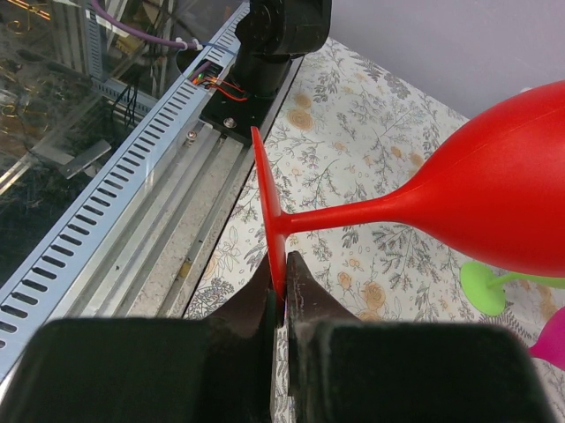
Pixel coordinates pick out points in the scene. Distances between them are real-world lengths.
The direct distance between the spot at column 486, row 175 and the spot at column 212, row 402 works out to 117 mm.
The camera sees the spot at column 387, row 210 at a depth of 133 mm.
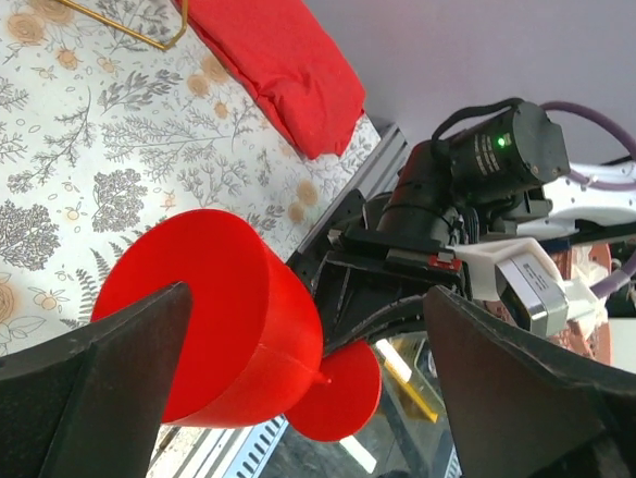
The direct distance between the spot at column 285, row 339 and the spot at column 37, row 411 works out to 97 mm.
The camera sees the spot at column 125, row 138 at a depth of 430 mm.
